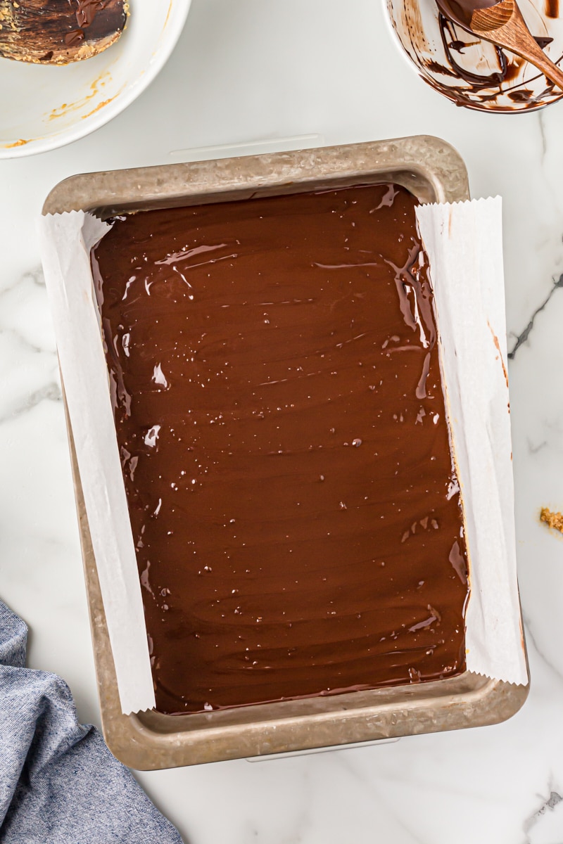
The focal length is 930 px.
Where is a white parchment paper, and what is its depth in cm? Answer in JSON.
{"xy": [466, 401], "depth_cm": 58.9}
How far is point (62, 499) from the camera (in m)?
0.62
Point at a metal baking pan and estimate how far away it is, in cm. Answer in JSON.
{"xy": [312, 713], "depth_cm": 58.5}
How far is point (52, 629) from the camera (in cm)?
62.5
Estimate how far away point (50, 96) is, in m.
0.57
